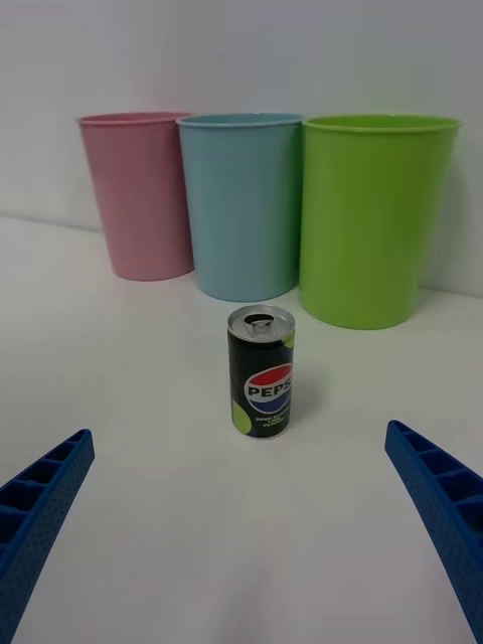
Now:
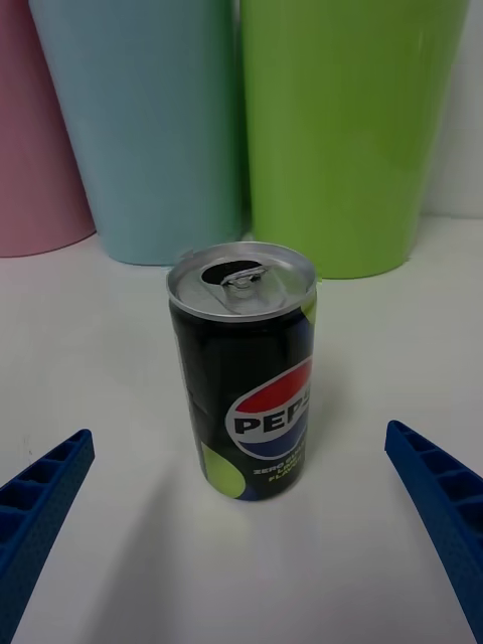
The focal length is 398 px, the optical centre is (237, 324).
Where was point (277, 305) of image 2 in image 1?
[273, 336]
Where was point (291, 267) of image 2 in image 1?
[286, 319]
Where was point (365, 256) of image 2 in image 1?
[369, 315]
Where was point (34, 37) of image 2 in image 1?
[178, 153]
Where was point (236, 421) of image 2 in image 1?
[249, 388]
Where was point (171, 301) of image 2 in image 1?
[228, 329]
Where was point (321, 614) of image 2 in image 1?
[274, 487]
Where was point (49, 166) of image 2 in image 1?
[172, 226]
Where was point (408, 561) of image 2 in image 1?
[324, 477]
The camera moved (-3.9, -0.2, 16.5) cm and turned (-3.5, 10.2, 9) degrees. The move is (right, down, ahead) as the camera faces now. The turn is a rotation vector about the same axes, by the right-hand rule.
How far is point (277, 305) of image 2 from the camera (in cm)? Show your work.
In image 1: (273, 336)
Lens distortion: small
With the camera's turn undone = (273, 336) rotated by (3.5, -10.2, -9) degrees = (202, 312)
Parallax in x = 202 - 277 = -75 px
Pixels from centre = 202 - 237 = -35 px
Depth = (focal length * move right - pixels from centre * move ahead) / parallax = (398 * (-3.9) - (-35) * 16.5) / (-75) = (-1552.2 - (-577.5)) / (-75) = -974.7 / (-75) = 13.0 cm
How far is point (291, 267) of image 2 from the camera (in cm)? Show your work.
In image 1: (286, 319)
Lens distortion: small
With the camera's turn undone = (286, 319) rotated by (3.5, -10.2, -9) degrees = (212, 293)
Parallax in x = 212 - 291 = -79 px
Pixels from centre = 212 - 237 = -25 px
Depth = (focal length * move right - pixels from centre * move ahead) / parallax = (398 * (-3.9) - (-25) * 16.5) / (-79) = (-1552.2 - (-412.5)) / (-79) = -1139.7 / (-79) = 14.4 cm
